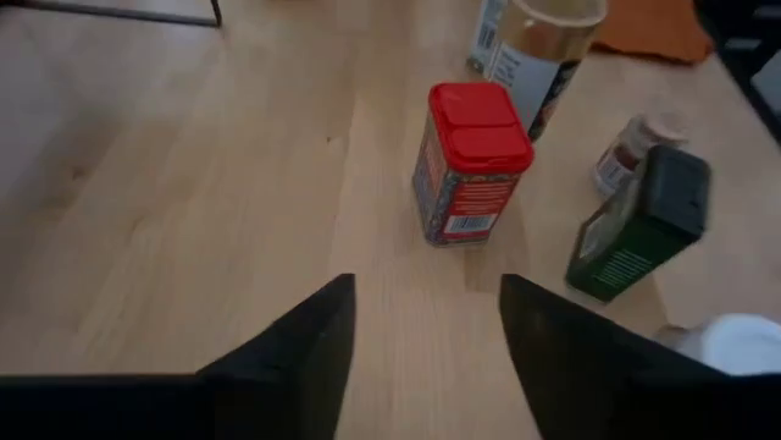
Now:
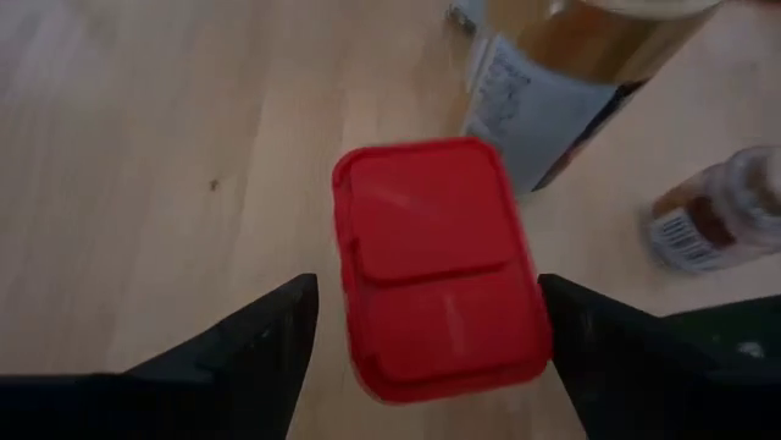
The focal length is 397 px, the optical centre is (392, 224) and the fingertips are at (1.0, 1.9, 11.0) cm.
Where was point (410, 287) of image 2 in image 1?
[469, 129]
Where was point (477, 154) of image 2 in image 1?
[496, 88]
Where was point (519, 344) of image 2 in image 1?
[518, 150]
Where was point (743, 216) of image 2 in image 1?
[640, 146]
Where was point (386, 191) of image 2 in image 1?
[457, 94]
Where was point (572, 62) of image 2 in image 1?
[540, 51]
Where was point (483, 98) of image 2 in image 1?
[495, 79]
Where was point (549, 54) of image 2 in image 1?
[529, 47]
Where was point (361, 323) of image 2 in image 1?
[448, 139]
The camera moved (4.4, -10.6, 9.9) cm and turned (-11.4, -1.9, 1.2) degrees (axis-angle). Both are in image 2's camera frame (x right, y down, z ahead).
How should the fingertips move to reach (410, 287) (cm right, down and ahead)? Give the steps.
Same point in image 1: (469, 129)
Lens distortion: small
Without the rotation = (469, 129) rotated by (11.4, 1.9, -1.2) degrees = (486, 37)
Disparity in y = 37 − 287 = -250 px
Pixels from centre = 37 − 224 = -187 px
Depth = (focal length × move down − pixels from centre × move ahead) ÷ disparity = (397 × (-10.6) − (-187) × 9.9) ÷ (-250) = (-4208.2 − (-1851.3)) ÷ (-250) = -2356.9 ÷ (-250) = 9.4 cm
Right of the camera = (x − centre x) × depth ÷ focal length = (410 − 392) × 9.4 ÷ 397 = 0.4 cm
Down from the camera = (y − centre y) × depth ÷ focal length = (287 − 224) × 9.4 ÷ 397 = 1.5 cm
From the fingertips = (right, down, depth) − fingertips = (0.4, 1.5, 9.4) − (1.0, 1.9, 11.0) = (-0.6, -0.4, -1.6) cm
Would the fingertips close on that exact spot? yes
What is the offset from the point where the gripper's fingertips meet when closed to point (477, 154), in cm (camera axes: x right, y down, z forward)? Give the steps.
Same point in image 1: (496, 88)
Lens distortion: small
Without the rotation = (496, 88) rotated by (11.4, 1.9, -1.2) degrees = (517, -13)
Disparity in y = -13 − 154 = -167 px
Pixels from centre = -13 − 224 = -237 px
Depth = (focal length × move down − pixels from centre × move ahead) ÷ disparity = (397 × (-10.6) − (-237) × 9.9) ÷ (-167) = (-4208.2 − (-2346.3)) ÷ (-167) = -1861.9 ÷ (-167) = 11.1 cm
Right of the camera = (x − centre x) × depth ÷ focal length = (477 − 392) × 11.1 ÷ 397 = 2.4 cm
Down from the camera = (y − centre y) × depth ÷ focal length = (154 − 224) × 11.1 ÷ 397 = -2.0 cm
From the fingertips = (right, down, depth) − fingertips = (2.4, -2.0, 11.1) − (1.0, 1.9, 11.0) = (1.4, -3.9, 0.1) cm
Would the fingertips close on that exact spot? no
